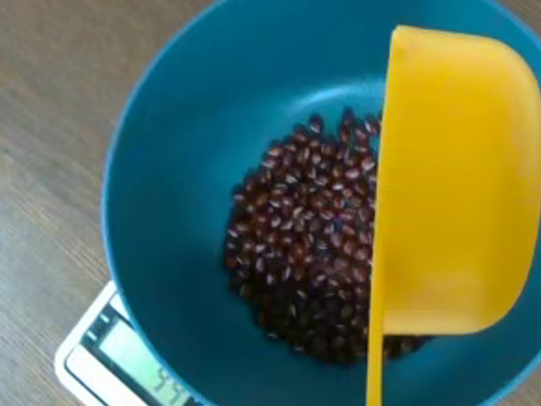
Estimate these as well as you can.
Depth of point x=355, y=93 from the viewer?
272 millimetres

point x=41, y=96 further from lens than point x=307, y=189
Yep

Going by depth from the camera, is point x=56, y=191 the nearer one relative to point x=137, y=349?
Nope

What's the depth of point x=423, y=233 in this frame?
102 millimetres

I'd like the distance from the camera to point x=342, y=58.
259 millimetres

Please give distance of point x=41, y=96 from point x=137, y=349.
154 millimetres

